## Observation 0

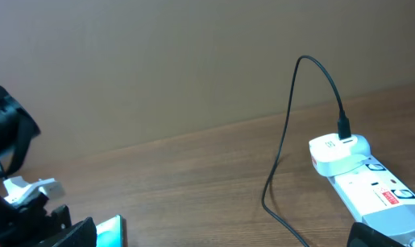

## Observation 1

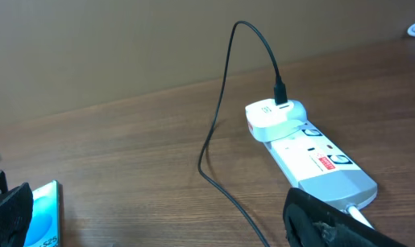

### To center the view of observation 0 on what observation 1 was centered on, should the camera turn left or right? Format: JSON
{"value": "right"}

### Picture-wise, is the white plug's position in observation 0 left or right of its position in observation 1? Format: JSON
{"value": "right"}

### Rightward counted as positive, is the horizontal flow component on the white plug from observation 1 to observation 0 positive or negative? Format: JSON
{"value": "positive"}

